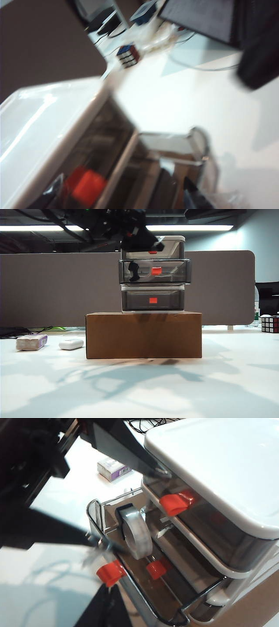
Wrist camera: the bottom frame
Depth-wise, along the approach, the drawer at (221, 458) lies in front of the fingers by 10.5 cm.
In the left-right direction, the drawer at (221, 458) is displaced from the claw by 7.3 cm to the right.
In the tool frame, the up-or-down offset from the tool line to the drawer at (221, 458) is 1.9 cm up.
